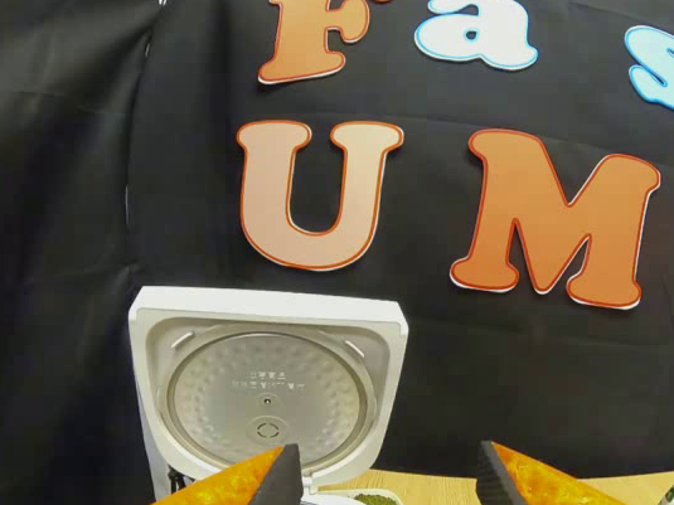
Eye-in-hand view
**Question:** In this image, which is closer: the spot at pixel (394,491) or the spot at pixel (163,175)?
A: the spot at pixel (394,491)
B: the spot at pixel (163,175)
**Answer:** A

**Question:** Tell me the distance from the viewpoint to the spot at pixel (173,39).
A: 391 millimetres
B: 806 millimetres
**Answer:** B

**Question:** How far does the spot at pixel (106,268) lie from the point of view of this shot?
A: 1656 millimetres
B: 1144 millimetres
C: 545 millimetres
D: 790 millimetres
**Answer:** D

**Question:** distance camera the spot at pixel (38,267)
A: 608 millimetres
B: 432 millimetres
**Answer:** A

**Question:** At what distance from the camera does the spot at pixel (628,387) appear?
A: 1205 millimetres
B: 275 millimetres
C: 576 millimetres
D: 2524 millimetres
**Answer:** C

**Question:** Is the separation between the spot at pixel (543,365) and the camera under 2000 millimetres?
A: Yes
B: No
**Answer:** A

